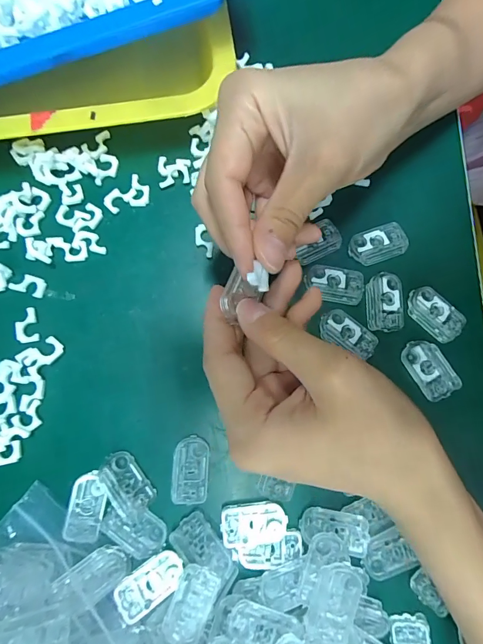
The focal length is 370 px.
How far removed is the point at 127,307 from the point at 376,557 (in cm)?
21.0

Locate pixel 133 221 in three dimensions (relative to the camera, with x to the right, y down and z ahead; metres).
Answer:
(-0.073, -0.067, 0.246)

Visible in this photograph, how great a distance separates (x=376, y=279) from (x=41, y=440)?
22.9cm

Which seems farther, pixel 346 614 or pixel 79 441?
pixel 79 441

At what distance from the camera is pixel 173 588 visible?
0.646 feet

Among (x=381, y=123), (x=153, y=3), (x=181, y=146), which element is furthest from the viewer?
(x=181, y=146)

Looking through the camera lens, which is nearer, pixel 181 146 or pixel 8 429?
pixel 8 429

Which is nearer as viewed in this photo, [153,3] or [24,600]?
[24,600]

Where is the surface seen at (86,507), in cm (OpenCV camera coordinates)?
(-8.9, 10.6, 21.0)

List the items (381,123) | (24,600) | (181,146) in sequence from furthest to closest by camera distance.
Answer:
(181,146)
(24,600)
(381,123)

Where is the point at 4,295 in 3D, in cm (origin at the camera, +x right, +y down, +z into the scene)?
(-15.0, -1.7, 23.3)

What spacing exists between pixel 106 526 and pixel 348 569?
0.438 feet

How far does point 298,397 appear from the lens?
14.9 cm

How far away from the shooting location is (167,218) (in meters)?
0.24

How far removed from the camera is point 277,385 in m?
0.17

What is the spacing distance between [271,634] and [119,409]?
14.6cm

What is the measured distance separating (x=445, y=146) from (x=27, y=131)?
0.26 m

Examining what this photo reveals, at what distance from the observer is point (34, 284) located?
0.23 meters

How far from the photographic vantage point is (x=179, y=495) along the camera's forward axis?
210 mm

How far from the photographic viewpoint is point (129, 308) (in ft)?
0.78

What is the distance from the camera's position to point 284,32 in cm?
28.2

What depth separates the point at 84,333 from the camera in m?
0.23

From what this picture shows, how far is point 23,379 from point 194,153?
0.601 feet
